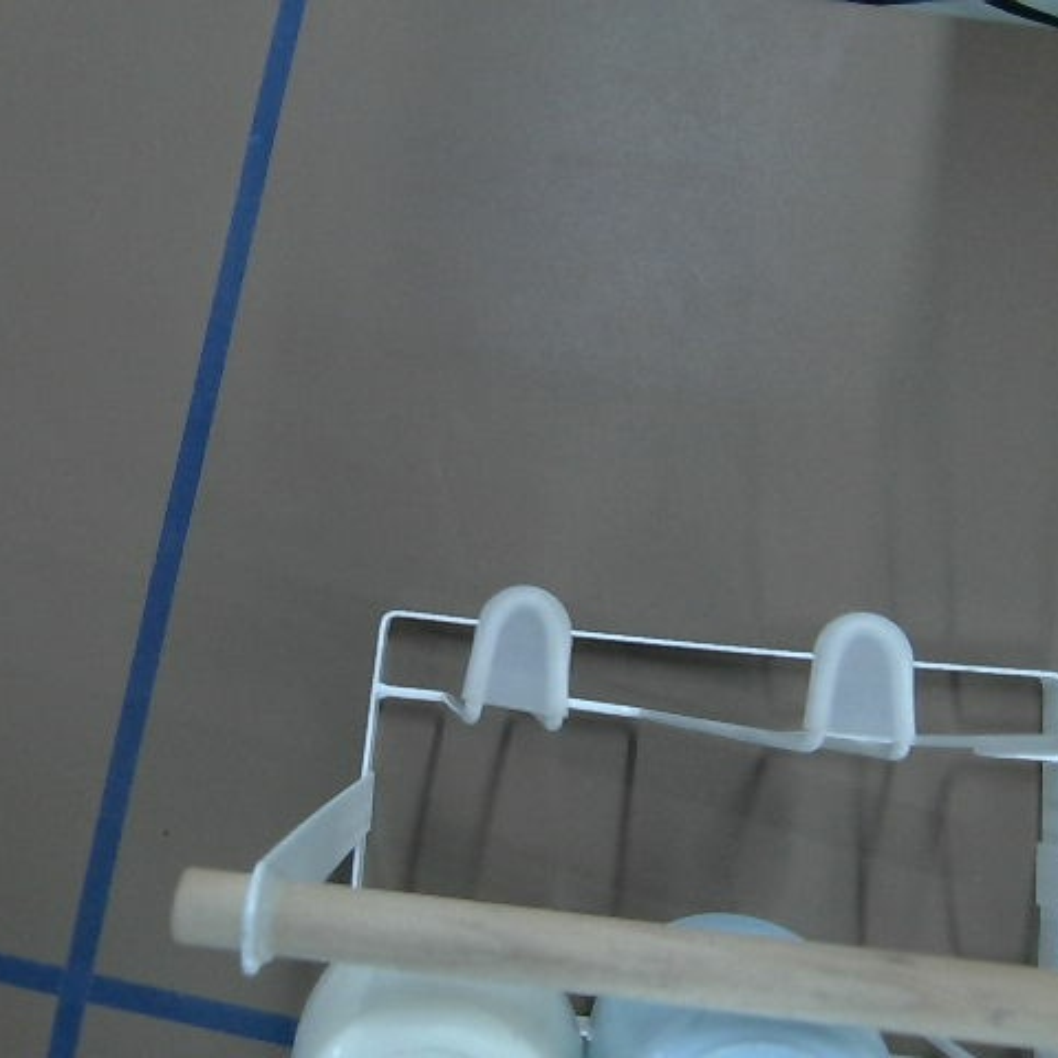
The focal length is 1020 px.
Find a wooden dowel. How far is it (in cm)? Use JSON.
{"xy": [322, 924], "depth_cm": 18.1}
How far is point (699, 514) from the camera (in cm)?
36.0
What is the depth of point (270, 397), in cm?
37.7
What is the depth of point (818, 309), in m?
0.366
